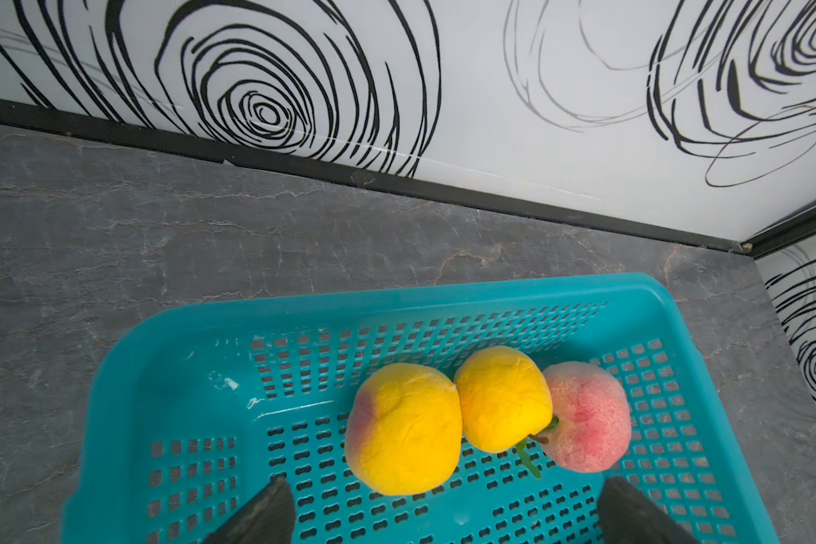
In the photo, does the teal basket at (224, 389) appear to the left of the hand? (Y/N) Y.
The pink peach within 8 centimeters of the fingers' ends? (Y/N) N.
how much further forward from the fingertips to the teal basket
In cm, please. 8.5 centimeters.
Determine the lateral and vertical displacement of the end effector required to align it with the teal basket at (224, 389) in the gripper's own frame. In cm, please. 12.4 centimeters left, 3.7 centimeters down.
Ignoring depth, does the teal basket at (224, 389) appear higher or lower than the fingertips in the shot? Higher.
